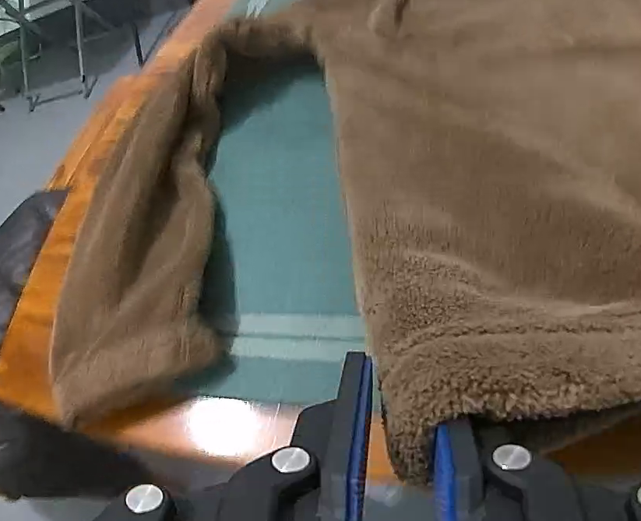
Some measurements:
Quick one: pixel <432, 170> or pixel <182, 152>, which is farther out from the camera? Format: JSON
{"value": "pixel <182, 152>"}

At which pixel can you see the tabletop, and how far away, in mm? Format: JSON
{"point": [216, 427], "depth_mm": 237}

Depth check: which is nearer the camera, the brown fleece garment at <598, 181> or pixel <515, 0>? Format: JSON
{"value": "brown fleece garment at <598, 181>"}

